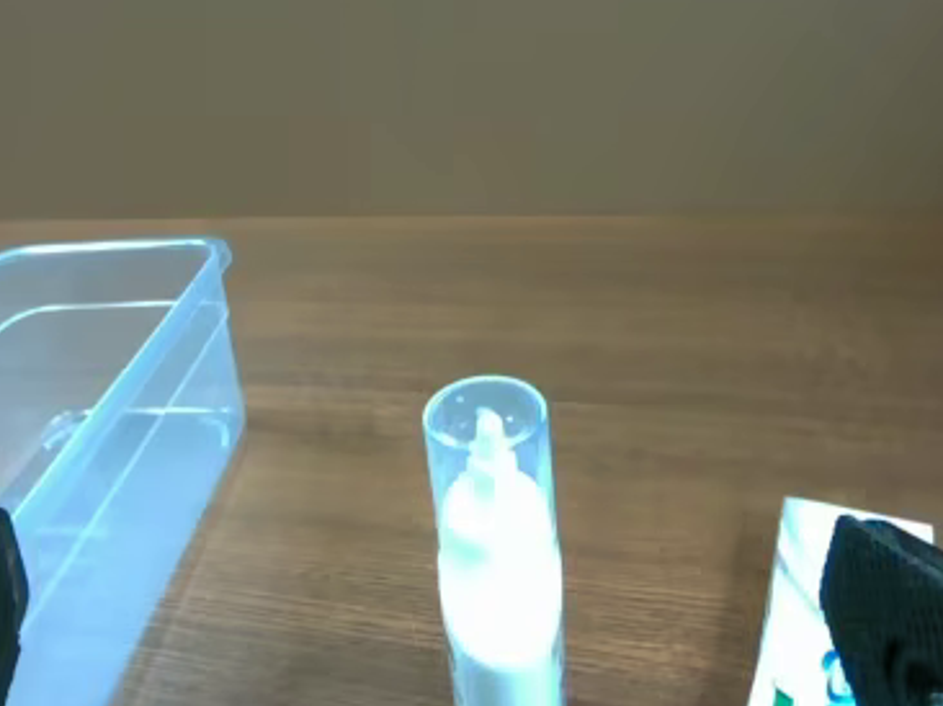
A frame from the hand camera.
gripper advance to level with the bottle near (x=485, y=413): 7.9 cm
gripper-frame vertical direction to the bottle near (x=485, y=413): Down
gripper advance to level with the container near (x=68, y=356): 29.3 cm
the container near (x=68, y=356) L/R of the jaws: Left
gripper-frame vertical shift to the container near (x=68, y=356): Down by 15.8 cm
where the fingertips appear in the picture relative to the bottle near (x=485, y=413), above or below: Below
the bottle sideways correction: Right by 0.8 cm
